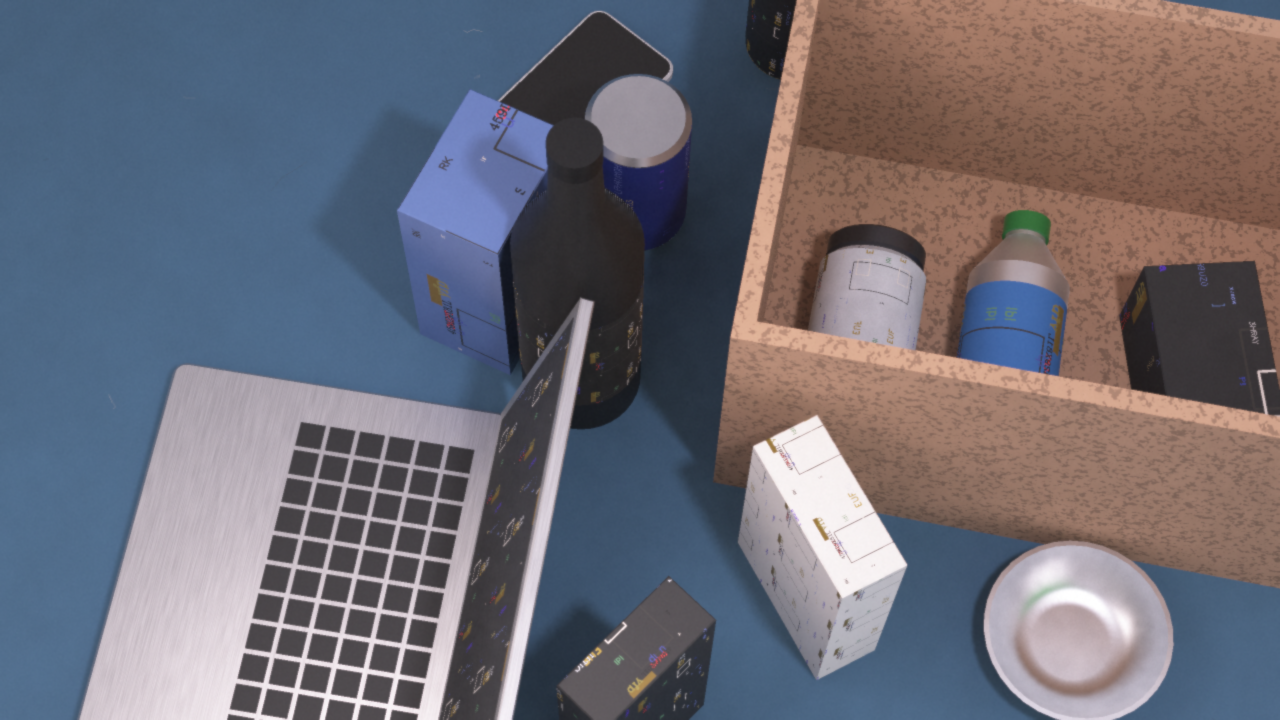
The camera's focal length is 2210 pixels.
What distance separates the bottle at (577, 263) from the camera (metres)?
1.21 m
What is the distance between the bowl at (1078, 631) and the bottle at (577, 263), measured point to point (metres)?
0.40 m
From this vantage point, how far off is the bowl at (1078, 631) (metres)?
1.35 m
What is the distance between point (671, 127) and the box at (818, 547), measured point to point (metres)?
0.30 m
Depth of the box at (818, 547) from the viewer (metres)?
1.20 m
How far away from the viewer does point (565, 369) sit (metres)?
1.21 m
